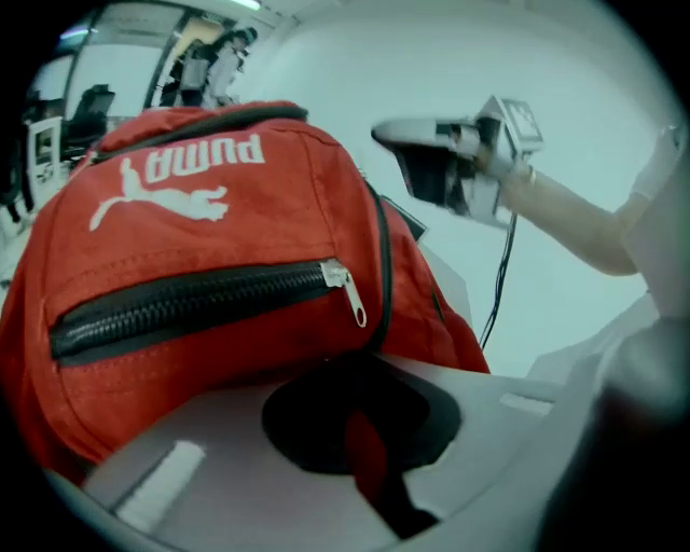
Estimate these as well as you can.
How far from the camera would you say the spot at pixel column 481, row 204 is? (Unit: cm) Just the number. 14.3
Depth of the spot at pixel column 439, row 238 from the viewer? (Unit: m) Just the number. 0.701
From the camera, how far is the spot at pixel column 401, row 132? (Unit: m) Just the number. 0.127
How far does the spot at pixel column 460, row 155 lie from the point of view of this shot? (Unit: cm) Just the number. 12.7
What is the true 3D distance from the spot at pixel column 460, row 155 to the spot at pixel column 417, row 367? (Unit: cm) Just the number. 19.9
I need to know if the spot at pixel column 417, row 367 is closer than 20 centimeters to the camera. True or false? True.
